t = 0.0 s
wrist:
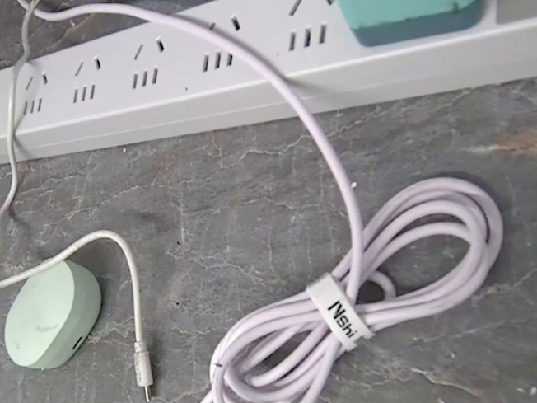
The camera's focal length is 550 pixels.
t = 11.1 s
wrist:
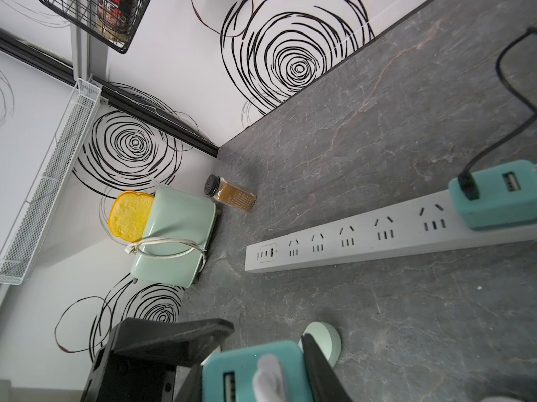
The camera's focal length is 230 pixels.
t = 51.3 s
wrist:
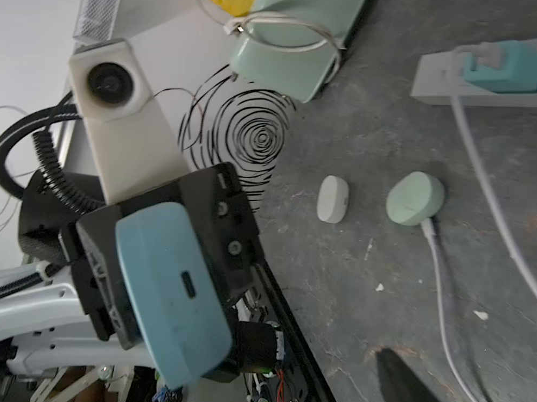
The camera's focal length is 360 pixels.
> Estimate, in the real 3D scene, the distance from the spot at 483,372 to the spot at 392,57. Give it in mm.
About 351 mm.
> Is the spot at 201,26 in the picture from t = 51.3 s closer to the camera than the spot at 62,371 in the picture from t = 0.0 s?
No.
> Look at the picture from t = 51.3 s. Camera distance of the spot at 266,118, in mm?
About 742 mm.
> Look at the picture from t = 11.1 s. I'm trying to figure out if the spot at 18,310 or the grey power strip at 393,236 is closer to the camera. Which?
The grey power strip at 393,236.
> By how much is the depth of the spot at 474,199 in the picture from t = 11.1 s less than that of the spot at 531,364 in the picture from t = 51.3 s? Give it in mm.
101 mm.
